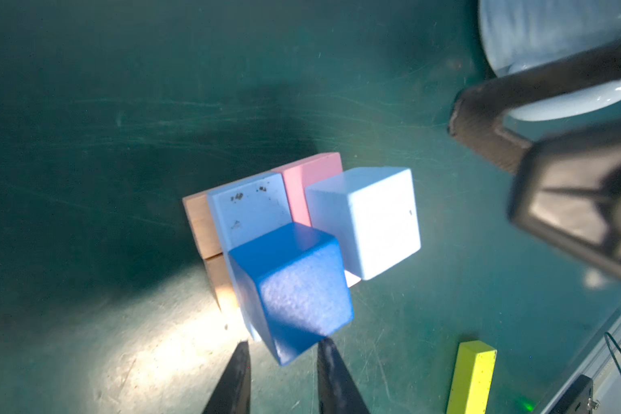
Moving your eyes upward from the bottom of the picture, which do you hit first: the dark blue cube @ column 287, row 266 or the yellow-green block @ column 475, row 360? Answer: The yellow-green block.
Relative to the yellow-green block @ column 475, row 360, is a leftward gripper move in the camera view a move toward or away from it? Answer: Away from.
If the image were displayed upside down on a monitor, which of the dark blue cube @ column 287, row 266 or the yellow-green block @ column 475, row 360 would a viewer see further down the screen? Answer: The dark blue cube.
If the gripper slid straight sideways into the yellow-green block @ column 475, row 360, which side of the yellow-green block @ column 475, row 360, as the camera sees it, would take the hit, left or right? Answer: Left.
